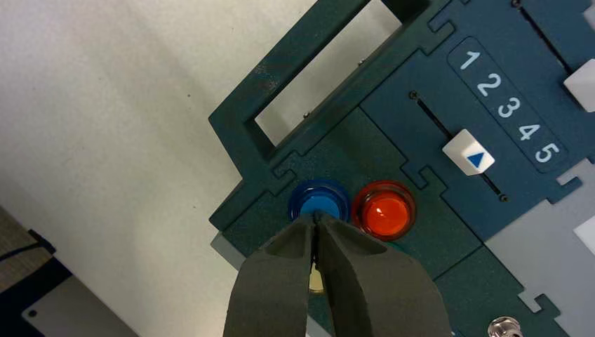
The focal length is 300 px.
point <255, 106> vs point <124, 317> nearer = Point <255, 106>
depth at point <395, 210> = 15.0 centimetres
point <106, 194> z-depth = 26.4 centimetres
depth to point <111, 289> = 28.9 centimetres
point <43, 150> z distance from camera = 25.9 centimetres
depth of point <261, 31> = 22.4 centimetres
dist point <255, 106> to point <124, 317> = 27.8 centimetres
